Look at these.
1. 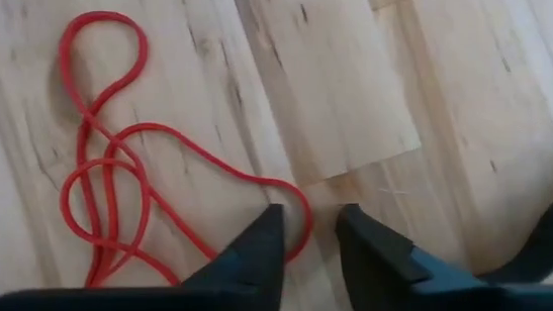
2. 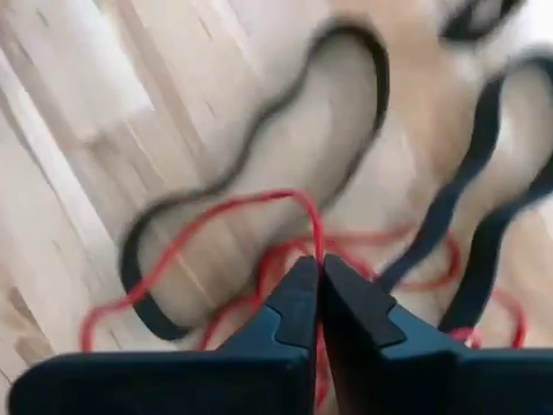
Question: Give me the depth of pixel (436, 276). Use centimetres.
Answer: 16 centimetres.

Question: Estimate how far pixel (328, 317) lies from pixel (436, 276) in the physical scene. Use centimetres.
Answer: 9 centimetres.

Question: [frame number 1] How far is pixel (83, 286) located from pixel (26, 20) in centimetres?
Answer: 9 centimetres.

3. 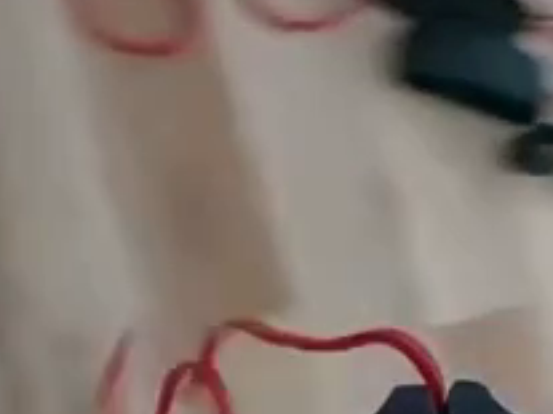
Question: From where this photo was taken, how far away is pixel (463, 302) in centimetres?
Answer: 28 centimetres.

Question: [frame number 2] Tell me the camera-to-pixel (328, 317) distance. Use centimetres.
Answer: 9 centimetres.

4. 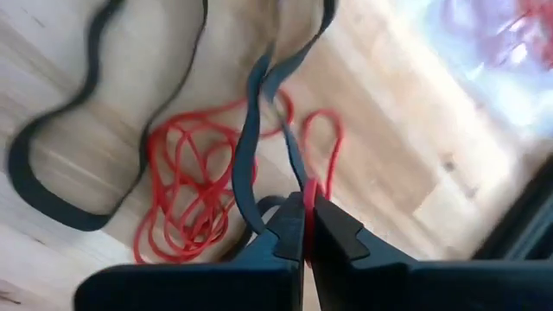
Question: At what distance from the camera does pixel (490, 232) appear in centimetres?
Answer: 25 centimetres.

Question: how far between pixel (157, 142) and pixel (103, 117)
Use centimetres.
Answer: 3 centimetres.

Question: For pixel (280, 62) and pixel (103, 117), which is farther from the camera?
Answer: Pixel (280, 62).

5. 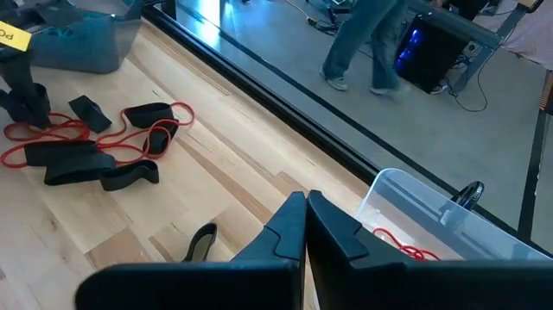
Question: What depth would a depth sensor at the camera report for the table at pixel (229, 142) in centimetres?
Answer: 35 centimetres.

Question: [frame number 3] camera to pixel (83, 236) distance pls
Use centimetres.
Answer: 25 centimetres.

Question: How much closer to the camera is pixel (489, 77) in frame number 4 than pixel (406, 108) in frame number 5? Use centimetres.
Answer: 200 centimetres.

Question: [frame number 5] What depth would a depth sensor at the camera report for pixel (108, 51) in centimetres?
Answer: 37 centimetres.

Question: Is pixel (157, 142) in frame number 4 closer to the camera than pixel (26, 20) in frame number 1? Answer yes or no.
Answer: No.

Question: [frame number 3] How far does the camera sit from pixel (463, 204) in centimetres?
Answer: 29 centimetres.

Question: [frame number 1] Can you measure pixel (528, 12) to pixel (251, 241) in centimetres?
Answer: 11 centimetres.

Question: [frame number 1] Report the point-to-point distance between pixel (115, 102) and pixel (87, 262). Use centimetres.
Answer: 5 centimetres.

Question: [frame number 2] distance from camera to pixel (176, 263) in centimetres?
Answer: 16 centimetres.

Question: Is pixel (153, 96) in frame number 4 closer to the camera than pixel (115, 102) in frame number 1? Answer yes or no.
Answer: No.

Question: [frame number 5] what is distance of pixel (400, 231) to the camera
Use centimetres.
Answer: 32 centimetres.

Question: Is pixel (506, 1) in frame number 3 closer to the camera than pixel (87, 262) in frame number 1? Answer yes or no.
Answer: No.

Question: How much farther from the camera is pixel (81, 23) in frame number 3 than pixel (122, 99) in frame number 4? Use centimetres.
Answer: 12 centimetres.

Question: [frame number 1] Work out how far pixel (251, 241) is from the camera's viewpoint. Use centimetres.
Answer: 8 centimetres.

